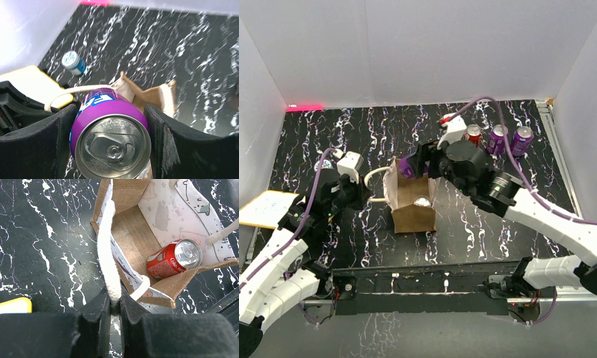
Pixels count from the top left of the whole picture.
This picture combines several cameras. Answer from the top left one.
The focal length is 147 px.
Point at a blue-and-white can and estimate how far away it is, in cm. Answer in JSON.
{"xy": [74, 62], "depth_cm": 51.6}
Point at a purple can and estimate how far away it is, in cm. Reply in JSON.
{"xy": [108, 112], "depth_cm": 10.1}
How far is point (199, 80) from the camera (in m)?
0.44
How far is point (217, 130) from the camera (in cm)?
37.1
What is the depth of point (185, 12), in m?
0.55
